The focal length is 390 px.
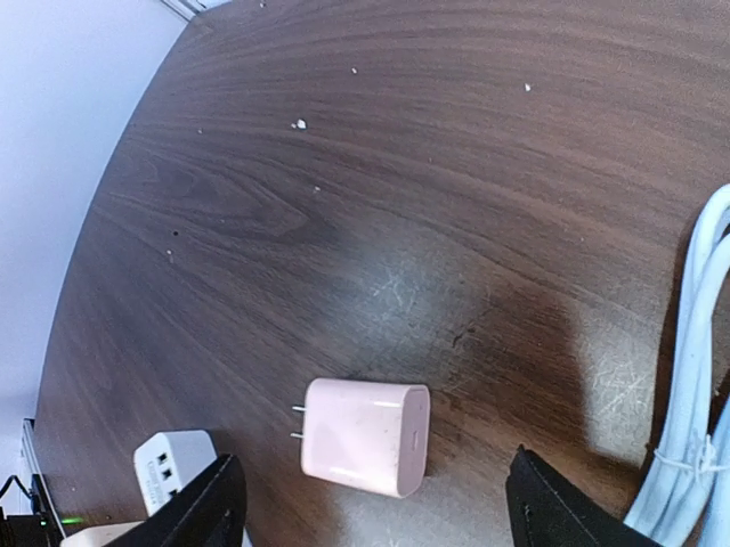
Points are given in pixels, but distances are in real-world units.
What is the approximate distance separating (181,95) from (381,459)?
0.399m

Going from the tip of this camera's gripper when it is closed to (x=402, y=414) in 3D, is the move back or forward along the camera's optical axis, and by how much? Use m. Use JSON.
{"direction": "forward", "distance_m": 0.034}

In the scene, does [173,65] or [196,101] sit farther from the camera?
[173,65]

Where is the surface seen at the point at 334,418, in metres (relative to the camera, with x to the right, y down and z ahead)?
(-0.013, 0.055, 0.137)

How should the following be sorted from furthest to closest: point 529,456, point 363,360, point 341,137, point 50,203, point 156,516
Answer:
point 50,203 > point 341,137 > point 363,360 > point 529,456 > point 156,516

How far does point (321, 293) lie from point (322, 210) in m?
0.045

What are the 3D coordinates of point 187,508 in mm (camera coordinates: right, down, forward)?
(-37, 49, 63)

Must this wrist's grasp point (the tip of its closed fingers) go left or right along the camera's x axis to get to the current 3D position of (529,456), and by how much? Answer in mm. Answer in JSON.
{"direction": "right", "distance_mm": 39}

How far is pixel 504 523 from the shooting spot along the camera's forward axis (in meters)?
0.120

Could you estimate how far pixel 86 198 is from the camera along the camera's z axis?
427 mm

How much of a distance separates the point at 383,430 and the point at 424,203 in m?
0.100

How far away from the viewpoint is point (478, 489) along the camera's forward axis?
129 mm

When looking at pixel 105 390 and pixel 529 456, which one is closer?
pixel 529 456

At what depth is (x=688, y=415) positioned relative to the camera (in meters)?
0.085

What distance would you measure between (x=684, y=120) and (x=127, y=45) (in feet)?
2.066

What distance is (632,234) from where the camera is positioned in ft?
0.409

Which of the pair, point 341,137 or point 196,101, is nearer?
point 341,137

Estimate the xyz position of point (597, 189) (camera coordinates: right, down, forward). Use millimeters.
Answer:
(91, -33, 136)

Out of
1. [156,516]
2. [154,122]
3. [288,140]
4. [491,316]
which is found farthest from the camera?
[154,122]

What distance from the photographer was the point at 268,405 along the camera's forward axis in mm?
188

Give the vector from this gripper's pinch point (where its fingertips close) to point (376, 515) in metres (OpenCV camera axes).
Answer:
(0.001, 0.051, 0.053)

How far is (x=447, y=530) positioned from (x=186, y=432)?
5.96 inches

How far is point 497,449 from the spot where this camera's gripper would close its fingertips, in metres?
0.062

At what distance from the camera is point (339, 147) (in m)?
0.209

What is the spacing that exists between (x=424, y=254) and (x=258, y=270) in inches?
3.94

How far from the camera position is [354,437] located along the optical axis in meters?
0.131

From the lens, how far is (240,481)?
0.290 feet
